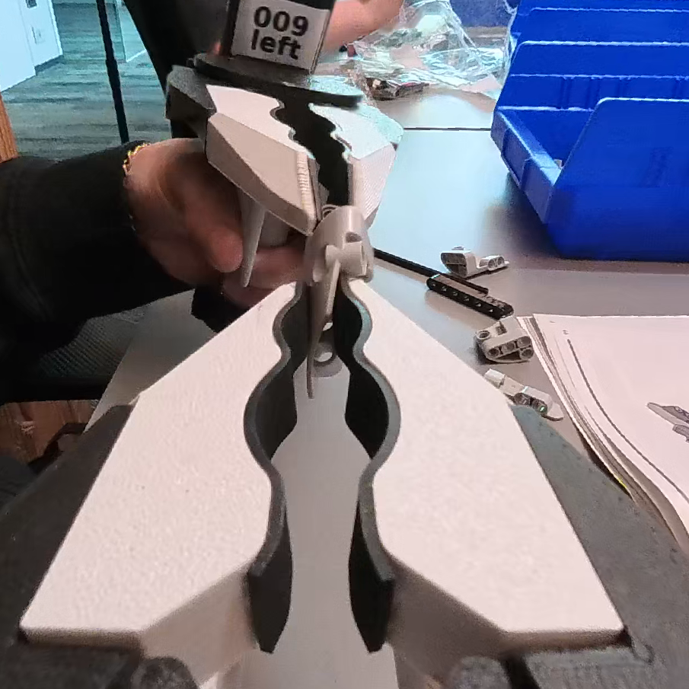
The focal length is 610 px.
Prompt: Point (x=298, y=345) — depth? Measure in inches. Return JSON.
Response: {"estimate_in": 5.0}

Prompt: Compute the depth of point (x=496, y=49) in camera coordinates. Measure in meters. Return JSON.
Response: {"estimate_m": 0.820}

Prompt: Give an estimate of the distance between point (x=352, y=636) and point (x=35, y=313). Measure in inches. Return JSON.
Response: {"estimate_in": 8.8}

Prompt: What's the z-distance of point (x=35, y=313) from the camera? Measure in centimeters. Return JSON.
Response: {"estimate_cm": 30.3}

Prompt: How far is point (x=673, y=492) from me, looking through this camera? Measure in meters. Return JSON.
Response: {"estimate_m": 0.211}

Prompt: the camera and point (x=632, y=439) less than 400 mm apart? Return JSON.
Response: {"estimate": true}

